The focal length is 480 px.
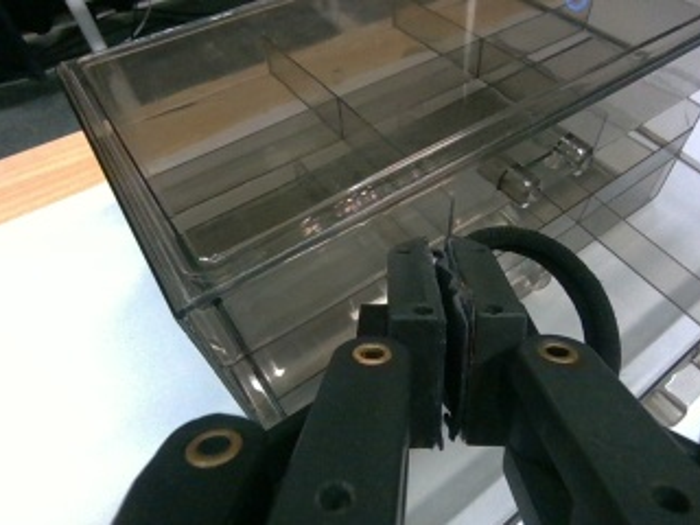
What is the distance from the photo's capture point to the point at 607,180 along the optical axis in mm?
209

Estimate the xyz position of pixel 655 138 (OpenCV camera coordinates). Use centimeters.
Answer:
(13.9, -5.7, 20.4)

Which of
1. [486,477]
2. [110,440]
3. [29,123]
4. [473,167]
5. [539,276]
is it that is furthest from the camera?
[29,123]

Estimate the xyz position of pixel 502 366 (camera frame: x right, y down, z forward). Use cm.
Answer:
(2.5, 1.7, 7.6)

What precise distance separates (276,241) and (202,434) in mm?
61

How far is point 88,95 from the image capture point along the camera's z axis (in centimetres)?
16.6

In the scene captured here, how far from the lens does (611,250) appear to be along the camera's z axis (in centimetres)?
23.1

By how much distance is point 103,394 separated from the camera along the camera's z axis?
21.2 centimetres

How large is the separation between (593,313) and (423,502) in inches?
4.55

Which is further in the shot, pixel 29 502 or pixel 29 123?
pixel 29 123

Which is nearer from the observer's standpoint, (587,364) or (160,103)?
(587,364)

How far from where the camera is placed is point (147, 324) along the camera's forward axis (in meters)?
0.23

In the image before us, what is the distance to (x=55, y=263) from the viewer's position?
260 mm

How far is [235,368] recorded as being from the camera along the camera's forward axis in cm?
13.4

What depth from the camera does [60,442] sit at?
0.20m

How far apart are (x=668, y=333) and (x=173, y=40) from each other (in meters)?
0.24

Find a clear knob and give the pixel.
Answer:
[539,169]

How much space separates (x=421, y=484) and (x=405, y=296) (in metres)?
0.12
